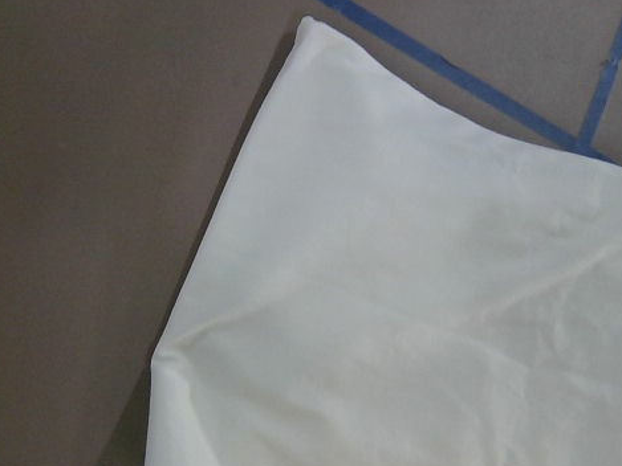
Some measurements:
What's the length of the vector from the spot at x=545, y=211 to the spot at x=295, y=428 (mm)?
around 185 millimeters
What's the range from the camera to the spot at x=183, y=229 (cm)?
around 31.0 centimeters
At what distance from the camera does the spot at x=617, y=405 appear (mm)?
around 362 millimeters
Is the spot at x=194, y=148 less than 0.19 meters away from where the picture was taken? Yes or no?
no
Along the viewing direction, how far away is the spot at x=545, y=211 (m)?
around 0.352 meters
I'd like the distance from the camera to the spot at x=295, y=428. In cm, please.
around 30.7 centimeters
